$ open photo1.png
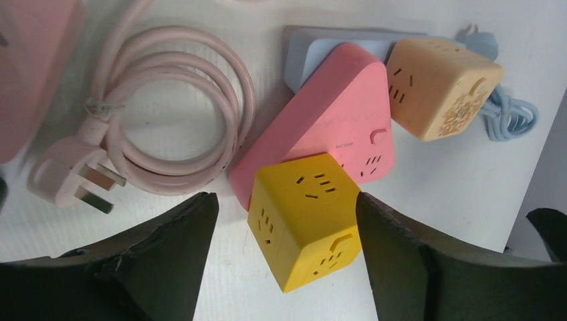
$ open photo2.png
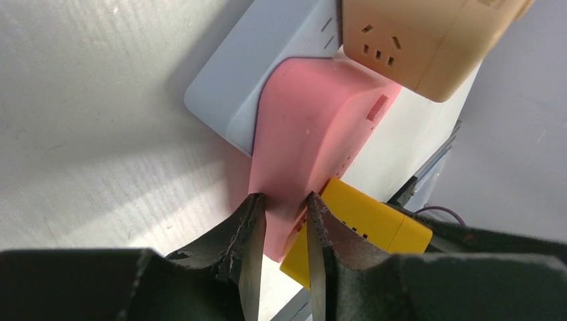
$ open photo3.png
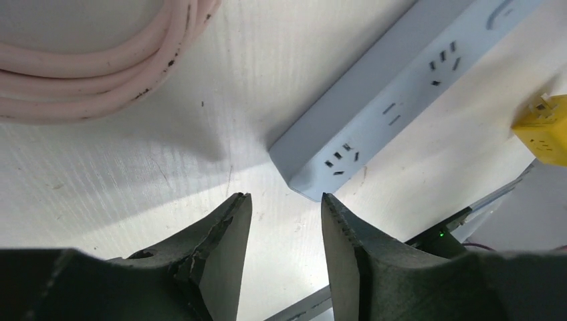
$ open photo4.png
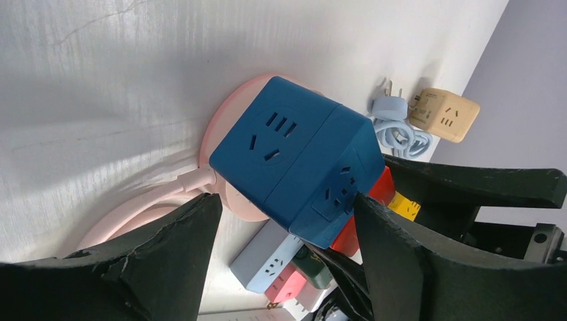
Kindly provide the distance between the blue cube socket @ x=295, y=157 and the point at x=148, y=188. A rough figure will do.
It comes to 92 millimetres.
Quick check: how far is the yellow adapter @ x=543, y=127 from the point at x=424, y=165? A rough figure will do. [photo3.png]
Approximately 151 millimetres.
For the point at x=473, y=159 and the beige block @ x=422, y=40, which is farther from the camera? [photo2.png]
That would be the point at x=473, y=159.
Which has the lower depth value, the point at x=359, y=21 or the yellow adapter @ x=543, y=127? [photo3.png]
The point at x=359, y=21 is closest.
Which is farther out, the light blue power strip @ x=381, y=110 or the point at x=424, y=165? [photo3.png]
The farther one is the point at x=424, y=165.
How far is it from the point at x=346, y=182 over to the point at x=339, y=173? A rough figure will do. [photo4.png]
10 millimetres or so.
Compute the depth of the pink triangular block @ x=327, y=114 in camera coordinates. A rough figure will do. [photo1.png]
I'd estimate 185 millimetres.
